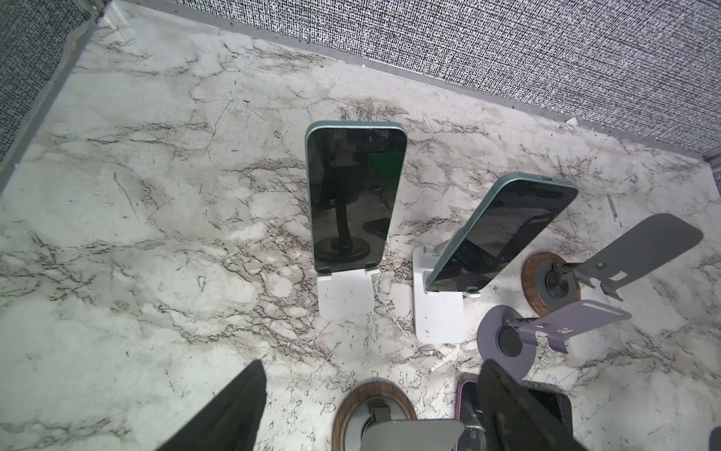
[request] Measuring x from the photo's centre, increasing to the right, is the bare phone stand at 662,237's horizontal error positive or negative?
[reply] positive
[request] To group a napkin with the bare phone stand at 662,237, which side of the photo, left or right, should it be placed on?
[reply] right
